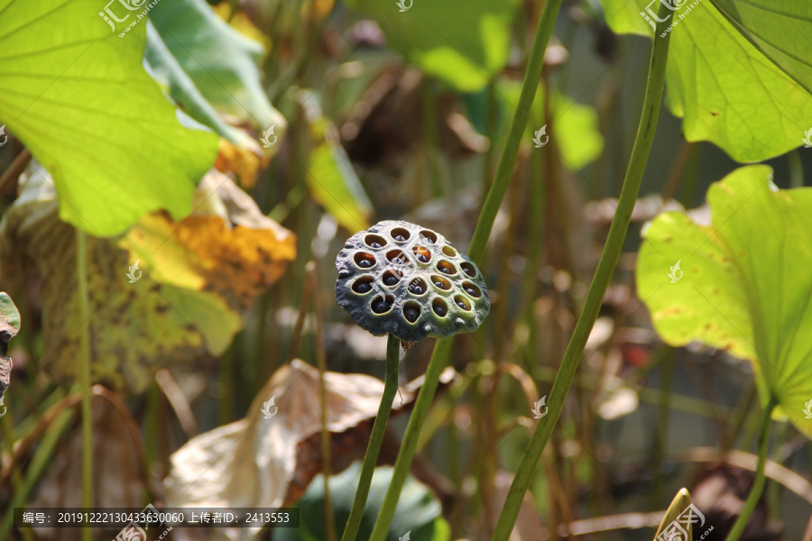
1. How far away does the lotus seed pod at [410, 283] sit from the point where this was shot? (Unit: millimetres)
Estimated at 555 mm.
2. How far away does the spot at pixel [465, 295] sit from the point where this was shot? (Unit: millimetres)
Estimated at 571 mm.
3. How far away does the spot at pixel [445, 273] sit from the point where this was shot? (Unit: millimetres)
Estimated at 577 mm.
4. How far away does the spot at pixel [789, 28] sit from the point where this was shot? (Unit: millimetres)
Estimated at 732 mm.
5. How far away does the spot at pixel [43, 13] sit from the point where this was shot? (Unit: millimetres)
Estimated at 742 mm.
